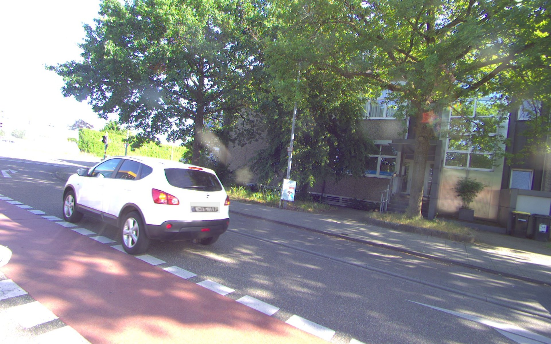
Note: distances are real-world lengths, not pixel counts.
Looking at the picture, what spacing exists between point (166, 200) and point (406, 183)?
57.5 ft

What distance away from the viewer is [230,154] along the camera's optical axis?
25.4 meters

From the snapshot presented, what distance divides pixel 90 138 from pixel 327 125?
63417mm

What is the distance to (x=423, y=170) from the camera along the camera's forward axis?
34.0 feet

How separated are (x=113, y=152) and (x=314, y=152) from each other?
64383 mm

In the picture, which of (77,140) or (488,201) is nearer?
(488,201)

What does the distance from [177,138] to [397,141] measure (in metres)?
15.0

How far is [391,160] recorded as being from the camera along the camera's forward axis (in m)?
21.7

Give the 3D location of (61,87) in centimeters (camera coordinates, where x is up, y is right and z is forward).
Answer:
(418, -1006, 1324)

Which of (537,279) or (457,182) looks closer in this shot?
(537,279)

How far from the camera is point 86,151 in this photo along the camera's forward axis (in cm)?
5990

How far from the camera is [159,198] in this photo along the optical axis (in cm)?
435

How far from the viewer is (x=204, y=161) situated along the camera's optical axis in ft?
59.8

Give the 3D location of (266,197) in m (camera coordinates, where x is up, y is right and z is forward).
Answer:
(-0.86, -0.52, 13.89)

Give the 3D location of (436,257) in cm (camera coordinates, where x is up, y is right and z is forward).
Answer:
(-184, 389, 691)

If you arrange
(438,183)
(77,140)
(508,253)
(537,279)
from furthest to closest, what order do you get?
1. (77,140)
2. (438,183)
3. (508,253)
4. (537,279)

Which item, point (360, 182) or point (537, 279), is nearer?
point (537, 279)

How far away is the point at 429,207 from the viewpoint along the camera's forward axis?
15.0 meters

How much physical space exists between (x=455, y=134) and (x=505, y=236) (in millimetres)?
7025

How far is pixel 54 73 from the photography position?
1303 cm

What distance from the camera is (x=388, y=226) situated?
10.0 metres

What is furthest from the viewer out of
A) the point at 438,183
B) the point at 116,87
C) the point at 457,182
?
the point at 457,182

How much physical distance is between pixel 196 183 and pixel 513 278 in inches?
272
